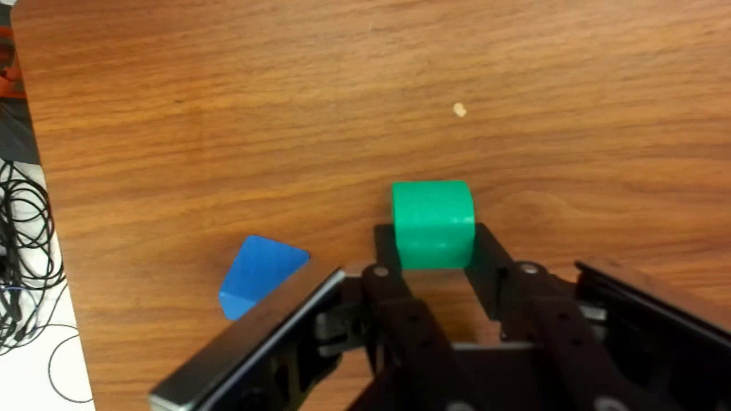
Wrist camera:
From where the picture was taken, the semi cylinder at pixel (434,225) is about 15.8 centimeters away.
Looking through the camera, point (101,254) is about 20.2 centimeters away.
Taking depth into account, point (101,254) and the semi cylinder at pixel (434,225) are 16.0 centimeters apart.
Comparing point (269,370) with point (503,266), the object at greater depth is point (503,266).
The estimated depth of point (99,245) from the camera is 20.1 centimeters.
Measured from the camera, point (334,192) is 18.7 centimeters away.
